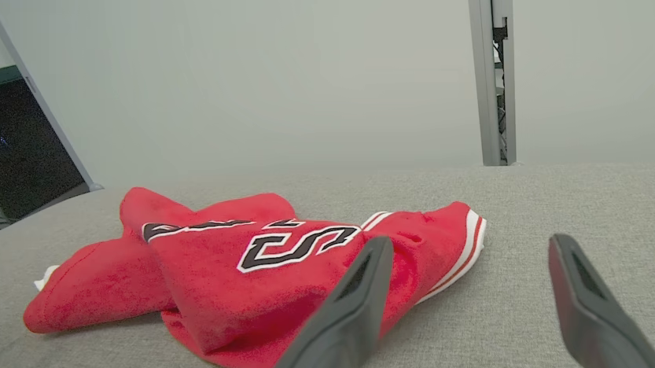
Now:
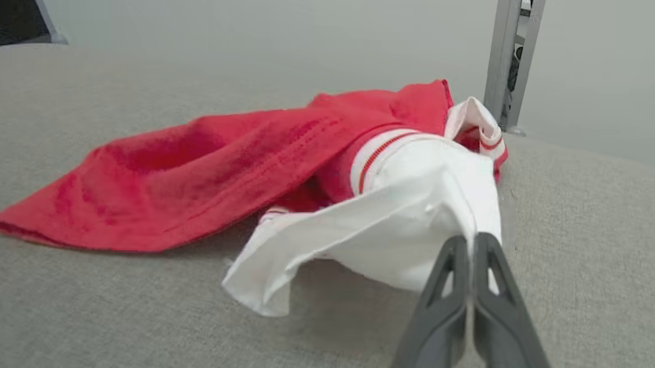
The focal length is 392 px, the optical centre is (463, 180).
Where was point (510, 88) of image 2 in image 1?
[501, 131]
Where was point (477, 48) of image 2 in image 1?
[467, 104]
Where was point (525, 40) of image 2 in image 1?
[504, 88]
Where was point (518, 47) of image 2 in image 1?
[498, 95]
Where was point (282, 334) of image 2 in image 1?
[395, 345]
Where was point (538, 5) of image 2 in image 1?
[508, 57]
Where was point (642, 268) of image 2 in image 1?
out of view
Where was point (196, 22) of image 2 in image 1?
[216, 143]
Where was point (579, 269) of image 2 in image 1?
[608, 248]
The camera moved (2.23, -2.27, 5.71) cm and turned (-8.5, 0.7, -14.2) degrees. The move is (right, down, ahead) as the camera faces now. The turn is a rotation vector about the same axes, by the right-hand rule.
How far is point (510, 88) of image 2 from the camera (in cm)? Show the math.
Match in image 1: (501, 131)
Lens distortion: small
Corrected for the turn = (501, 131) rotated by (8.5, -0.7, 14.2) degrees = (516, 82)
Shift in x = 516 - 510 = 6 px, too small to triangulate
Depth by eye ~ 66.4 cm
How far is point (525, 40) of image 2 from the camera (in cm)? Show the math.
Match in image 1: (504, 88)
Lens distortion: small
Corrected for the turn = (504, 88) rotated by (8.5, -0.7, 14.2) degrees = (531, 38)
Shift in x = 531 - 525 = 6 px, too small to triangulate
Depth by eye ~ 61.0 cm
